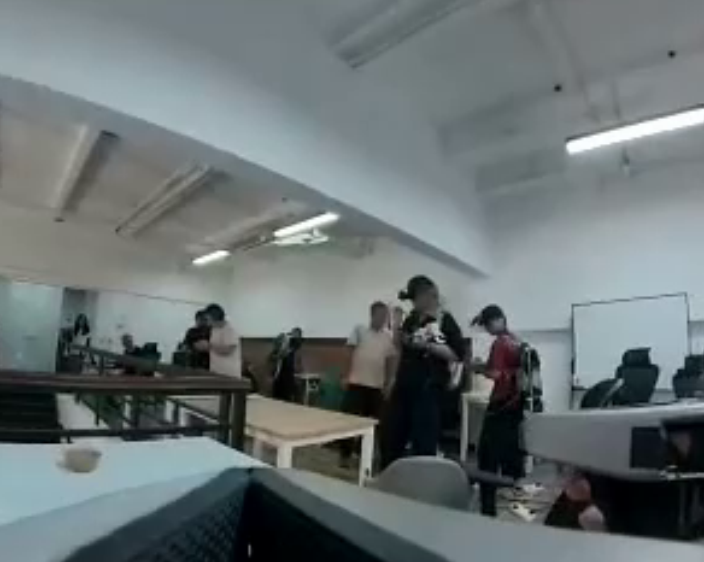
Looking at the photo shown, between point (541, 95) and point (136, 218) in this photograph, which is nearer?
point (541, 95)

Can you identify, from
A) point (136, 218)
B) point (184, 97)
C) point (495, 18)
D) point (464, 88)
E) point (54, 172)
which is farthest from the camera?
point (136, 218)

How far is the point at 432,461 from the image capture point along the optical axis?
133.3cm

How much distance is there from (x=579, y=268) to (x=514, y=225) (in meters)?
0.962

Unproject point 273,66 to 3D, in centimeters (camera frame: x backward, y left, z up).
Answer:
(-214.5, 44.3, 140.3)

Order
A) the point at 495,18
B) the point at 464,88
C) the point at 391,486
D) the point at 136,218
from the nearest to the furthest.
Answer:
the point at 391,486, the point at 495,18, the point at 464,88, the point at 136,218

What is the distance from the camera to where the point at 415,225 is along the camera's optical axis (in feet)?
10.448

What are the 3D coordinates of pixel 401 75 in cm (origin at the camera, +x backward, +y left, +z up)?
(-314.4, -51.3, 183.1)

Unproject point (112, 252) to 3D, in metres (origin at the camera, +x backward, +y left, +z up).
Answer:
(-5.685, 4.335, 0.574)

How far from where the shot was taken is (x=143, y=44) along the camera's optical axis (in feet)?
4.721

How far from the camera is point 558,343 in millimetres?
4145

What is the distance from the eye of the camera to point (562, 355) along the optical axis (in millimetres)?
4076

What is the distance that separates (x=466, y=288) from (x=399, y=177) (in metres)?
2.320

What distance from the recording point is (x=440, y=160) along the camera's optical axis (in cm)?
386.4

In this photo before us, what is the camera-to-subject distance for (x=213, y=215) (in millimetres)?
6033

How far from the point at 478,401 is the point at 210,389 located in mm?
3418

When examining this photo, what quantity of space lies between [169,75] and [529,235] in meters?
4.358

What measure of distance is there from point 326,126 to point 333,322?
400.6 cm

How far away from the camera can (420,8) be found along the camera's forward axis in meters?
2.357

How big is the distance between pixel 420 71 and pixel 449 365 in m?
2.495

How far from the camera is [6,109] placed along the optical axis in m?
2.909

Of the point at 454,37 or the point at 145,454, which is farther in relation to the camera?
the point at 454,37

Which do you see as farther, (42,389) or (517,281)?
(517,281)
